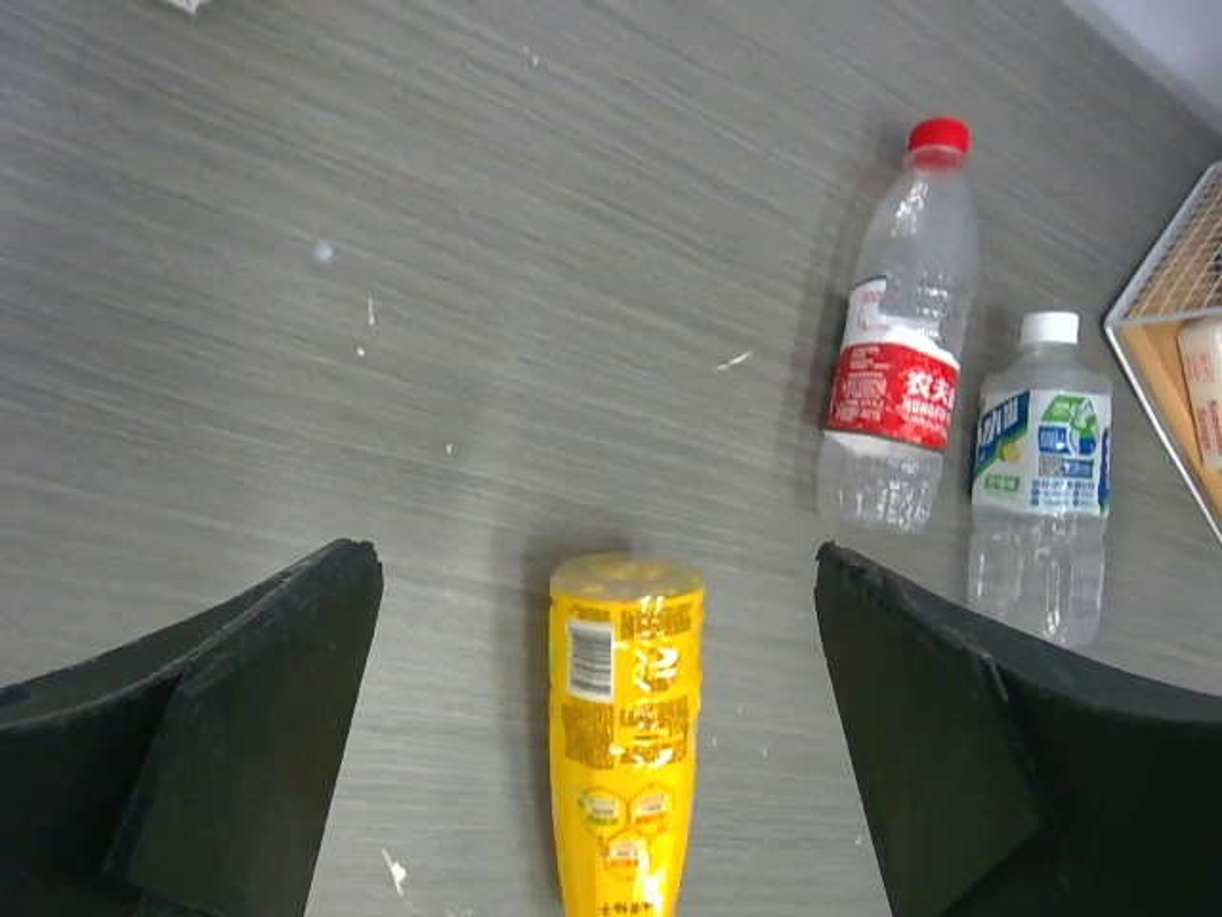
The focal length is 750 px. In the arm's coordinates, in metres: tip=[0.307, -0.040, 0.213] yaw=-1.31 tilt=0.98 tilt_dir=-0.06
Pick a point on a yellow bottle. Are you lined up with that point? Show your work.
Yellow bottle: pixel (625, 616)
Spot straight below the gripper: (406, 516)
Error right in the picture ≈ 0.075 m
Error up in the picture ≈ -0.039 m
Picture right, in the arm's axes = (cos(yaw), sin(yaw)) = (cos(-1.31), sin(-1.31)) = (0.258, -0.966)
Picture up, in the arm's axes = (-sin(yaw), cos(yaw)) = (0.966, 0.258)
Move = error right × picture right + error up × picture up = 0.075 × (0.258, -0.966) + (-0.039) × (0.966, 0.258) = (-0.018, -0.083) m
New position = tip + move = (0.307, -0.040) + (-0.018, -0.083) = (0.289, -0.123) m
Distance to move = √((-0.018)² + (-0.083)²) = 0.085 m
Lined up (within 0.02 m)? 0.085 ≥ 0.02, so no
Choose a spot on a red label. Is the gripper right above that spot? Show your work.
Red label: pixel (892, 392)
Spot straight below the gripper: (406, 516)
Error right in the picture ≈ 0.230 m
Error up in the picture ≈ 0.061 m
Picture right, in the arm's axes = (cos(yaw), sin(yaw)) = (cos(-1.31), sin(-1.31)) = (0.258, -0.966)
Picture up, in the arm's axes = (-sin(yaw), cos(yaw)) = (0.966, 0.258)
Move = error right × picture right + error up × picture up = 0.230 × (0.258, -0.966) + 0.061 × (0.966, 0.258) = (0.118, -0.206) m
New position = tip + move = (0.307, -0.040) + (0.118, -0.206) = (0.425, -0.246) m
Distance to move = √(0.118² + (-0.206)²) = 0.237 m
Lined up (within 0.02 m)? 0.237 ≥ 0.02, so no
